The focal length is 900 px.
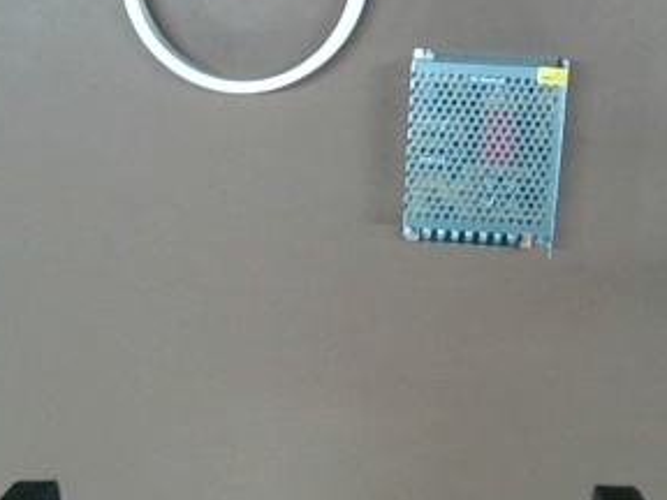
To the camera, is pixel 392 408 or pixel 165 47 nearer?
pixel 165 47

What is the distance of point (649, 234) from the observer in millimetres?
608

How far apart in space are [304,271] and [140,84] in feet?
0.570

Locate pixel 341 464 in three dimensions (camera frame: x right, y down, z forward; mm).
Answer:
(7, 159, 680)

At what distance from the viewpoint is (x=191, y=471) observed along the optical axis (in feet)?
2.282

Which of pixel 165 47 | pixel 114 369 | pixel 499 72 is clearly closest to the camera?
pixel 499 72

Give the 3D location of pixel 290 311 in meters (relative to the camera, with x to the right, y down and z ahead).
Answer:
(-0.030, 0.043, 0.653)

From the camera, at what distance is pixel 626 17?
1.878ft

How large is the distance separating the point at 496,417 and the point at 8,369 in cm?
36.5

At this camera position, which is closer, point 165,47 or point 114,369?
point 165,47

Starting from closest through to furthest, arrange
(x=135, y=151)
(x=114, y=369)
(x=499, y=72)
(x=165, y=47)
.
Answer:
1. (x=499, y=72)
2. (x=165, y=47)
3. (x=135, y=151)
4. (x=114, y=369)

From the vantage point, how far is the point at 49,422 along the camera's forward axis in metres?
0.699

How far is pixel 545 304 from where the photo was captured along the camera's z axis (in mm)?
629

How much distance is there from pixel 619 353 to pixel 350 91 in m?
0.265

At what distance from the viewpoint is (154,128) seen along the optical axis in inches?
24.78

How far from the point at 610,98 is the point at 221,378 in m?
0.342

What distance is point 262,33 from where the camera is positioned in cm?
60.4

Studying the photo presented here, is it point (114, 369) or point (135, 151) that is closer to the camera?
point (135, 151)

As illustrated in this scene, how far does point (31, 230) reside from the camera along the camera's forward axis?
2.165 ft

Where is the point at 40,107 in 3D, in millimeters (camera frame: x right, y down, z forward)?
(-205, -101, 635)

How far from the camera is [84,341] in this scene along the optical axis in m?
0.678

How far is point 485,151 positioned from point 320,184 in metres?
0.119

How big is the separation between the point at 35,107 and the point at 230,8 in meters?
0.156
